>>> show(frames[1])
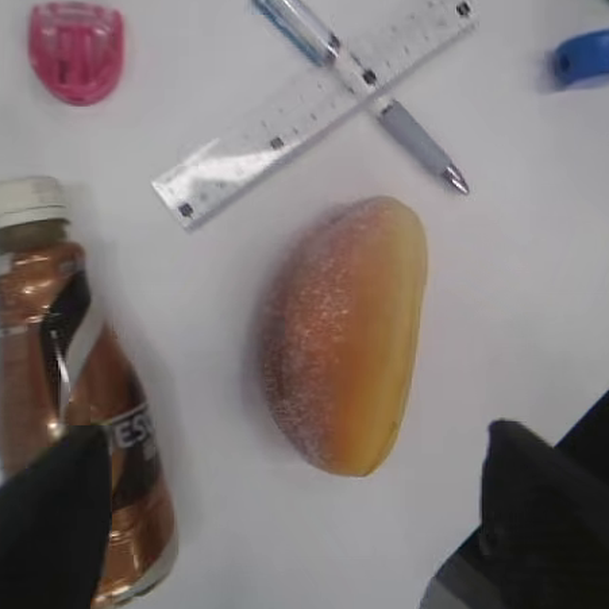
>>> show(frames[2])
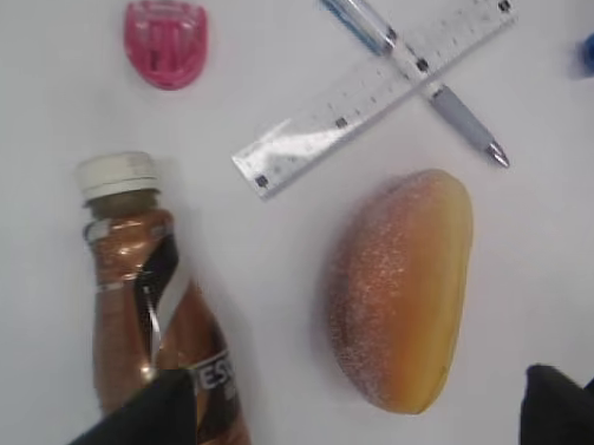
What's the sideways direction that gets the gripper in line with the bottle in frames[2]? Left.
